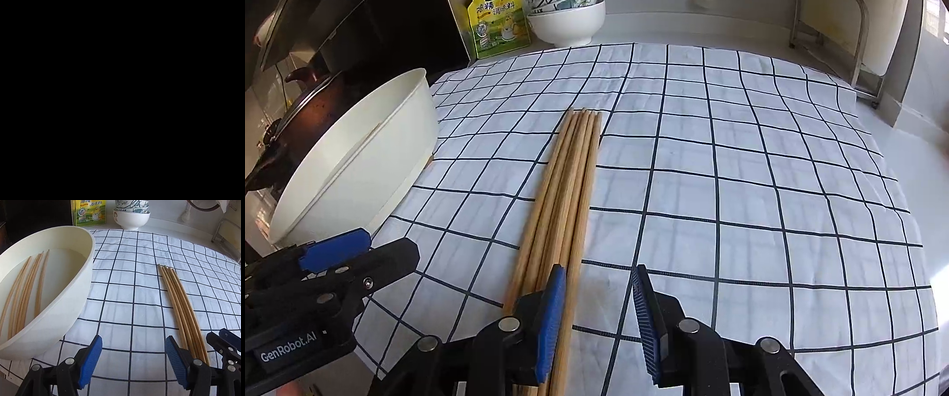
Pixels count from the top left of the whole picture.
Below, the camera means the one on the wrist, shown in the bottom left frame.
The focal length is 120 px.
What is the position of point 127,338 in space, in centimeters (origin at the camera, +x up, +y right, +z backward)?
(-5.3, 0.9, -15.8)

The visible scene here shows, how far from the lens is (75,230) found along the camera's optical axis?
0.212 m

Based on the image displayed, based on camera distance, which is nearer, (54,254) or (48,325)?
(48,325)

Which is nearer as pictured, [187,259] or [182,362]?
[182,362]

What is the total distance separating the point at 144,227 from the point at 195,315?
0.413 metres

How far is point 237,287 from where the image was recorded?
0.244m

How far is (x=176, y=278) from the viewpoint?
0.767ft

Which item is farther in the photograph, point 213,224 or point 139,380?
point 213,224

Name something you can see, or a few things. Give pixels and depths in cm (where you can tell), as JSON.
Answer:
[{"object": "metal rack", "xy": [231, 239]}, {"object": "white checked cloth", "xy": [134, 292], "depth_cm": 20.9}, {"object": "cream basin", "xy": [91, 251], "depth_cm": 14.3}, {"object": "yellow seasoning pouch", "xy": [91, 207], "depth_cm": 39.0}]

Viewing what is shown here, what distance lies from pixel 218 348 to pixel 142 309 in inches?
4.95

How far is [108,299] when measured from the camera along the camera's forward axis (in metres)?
0.199

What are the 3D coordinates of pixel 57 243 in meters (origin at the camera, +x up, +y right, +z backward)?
(0.132, -0.155, -0.249)

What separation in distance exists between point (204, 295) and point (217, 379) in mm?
208

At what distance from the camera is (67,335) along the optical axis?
0.156m

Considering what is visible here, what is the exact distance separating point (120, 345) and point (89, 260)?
110 millimetres

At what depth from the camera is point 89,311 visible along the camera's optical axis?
0.602 feet

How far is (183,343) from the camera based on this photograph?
5.88 inches

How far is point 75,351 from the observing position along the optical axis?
14.2 centimetres
